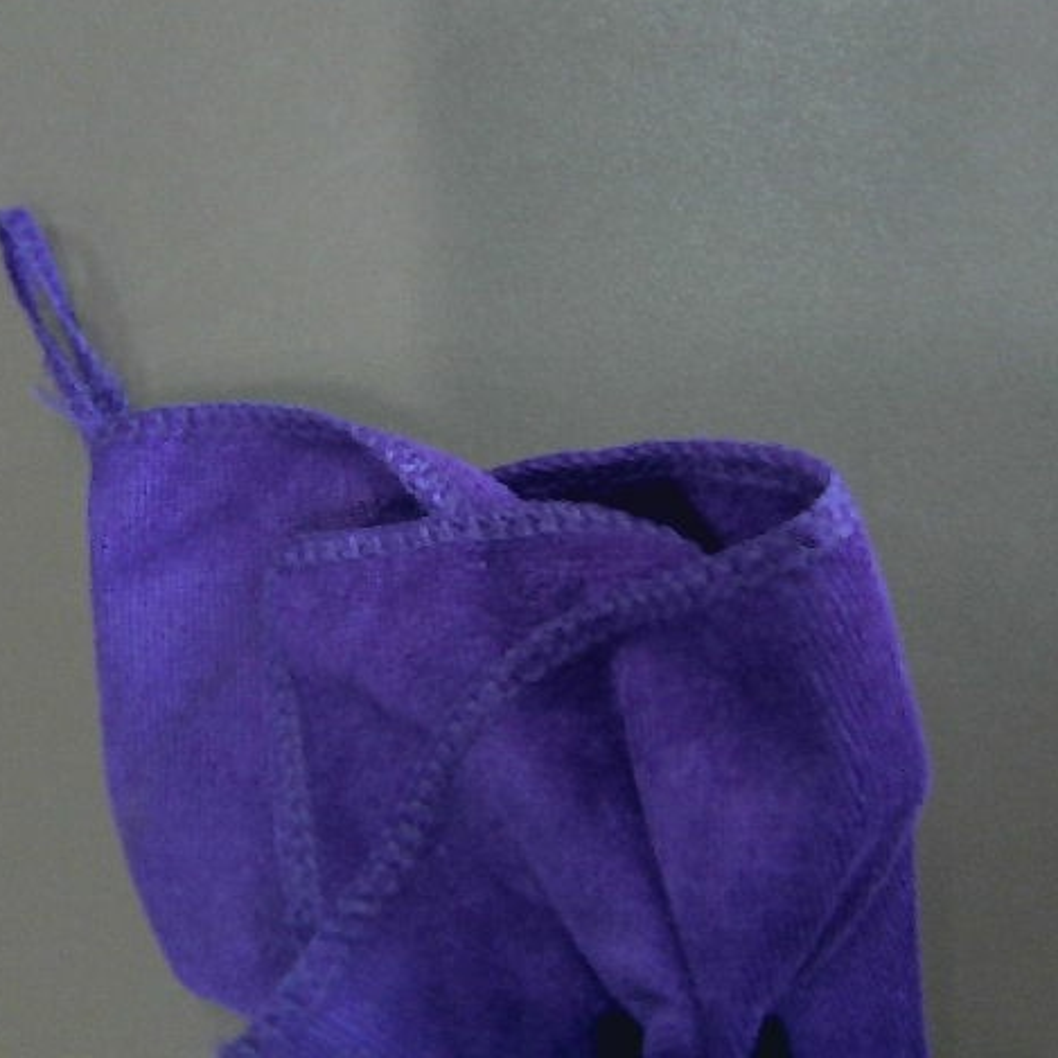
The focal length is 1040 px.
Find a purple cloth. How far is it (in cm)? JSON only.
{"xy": [524, 759], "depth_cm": 15.1}
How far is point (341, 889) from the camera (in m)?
0.157
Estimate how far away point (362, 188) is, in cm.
18.4
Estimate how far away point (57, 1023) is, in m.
0.186
